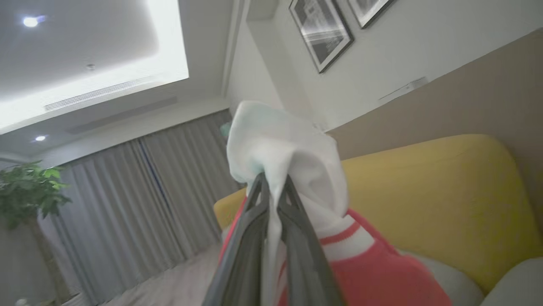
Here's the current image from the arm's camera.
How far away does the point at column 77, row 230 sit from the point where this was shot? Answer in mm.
Roughly 2826 mm
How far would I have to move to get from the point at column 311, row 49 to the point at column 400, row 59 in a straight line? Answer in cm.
Roughly 74.3 cm
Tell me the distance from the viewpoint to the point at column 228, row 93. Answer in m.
Roughly 3.357 m
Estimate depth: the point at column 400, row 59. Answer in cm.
Roughly 113.0 cm
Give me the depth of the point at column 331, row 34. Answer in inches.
Roughly 56.1 in
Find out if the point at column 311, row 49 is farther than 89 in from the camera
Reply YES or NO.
NO
